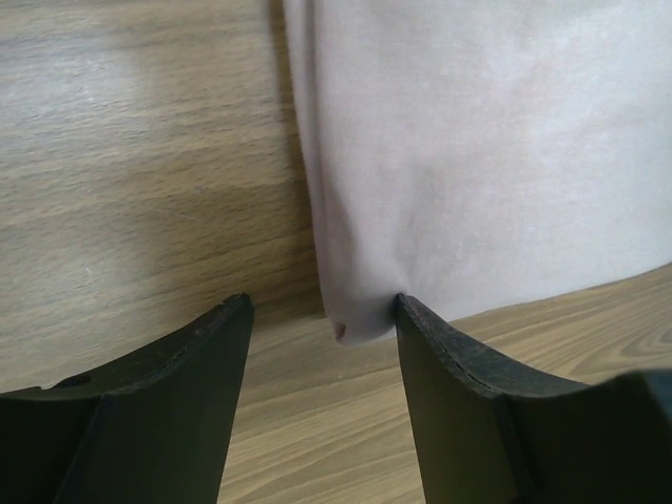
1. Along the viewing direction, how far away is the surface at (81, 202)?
12.2cm
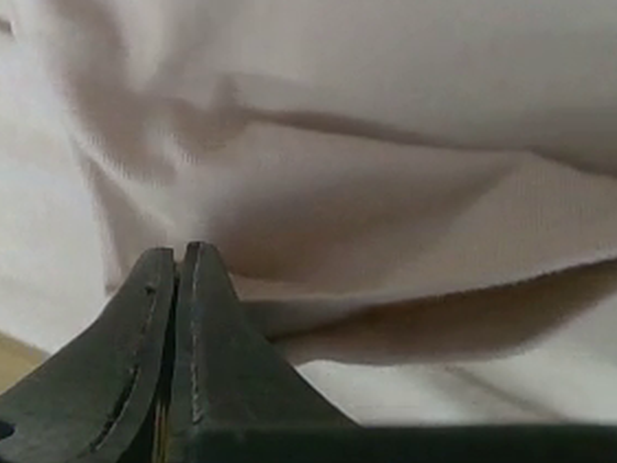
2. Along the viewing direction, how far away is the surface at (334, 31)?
16.4cm
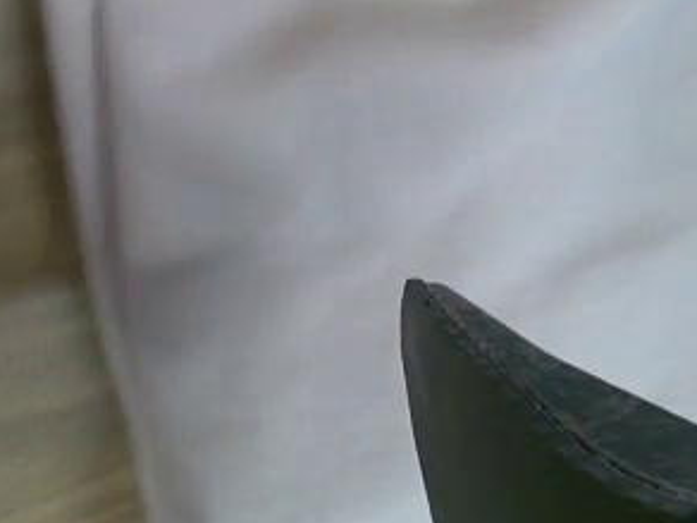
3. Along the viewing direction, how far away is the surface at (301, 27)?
18.6cm
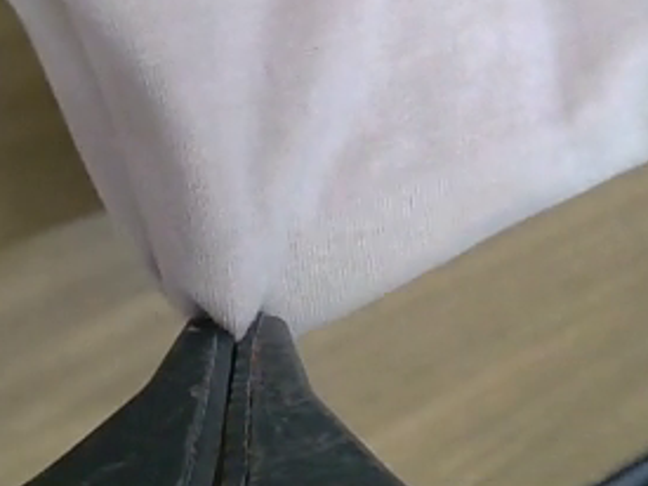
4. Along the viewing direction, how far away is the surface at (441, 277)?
23.8cm
